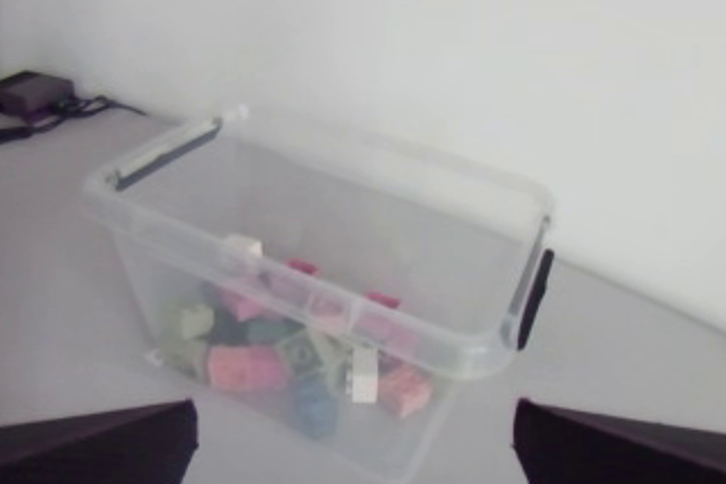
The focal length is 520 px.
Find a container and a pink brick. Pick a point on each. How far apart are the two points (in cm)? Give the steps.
Container: at (329, 247), depth ≈ 45.4 cm
Pink brick: at (405, 387), depth ≈ 26.6 cm
Difference in the image plane ≈ 10.0 cm
Depth difference = 45.4 - 26.6 = 18.8 cm
Total distance = √(difference in the image plane² + depth difference²) = √(10.0² + 18.8²) = 21.3 cm
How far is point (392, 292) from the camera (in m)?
0.45
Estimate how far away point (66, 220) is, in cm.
57.3
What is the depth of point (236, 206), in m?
0.46
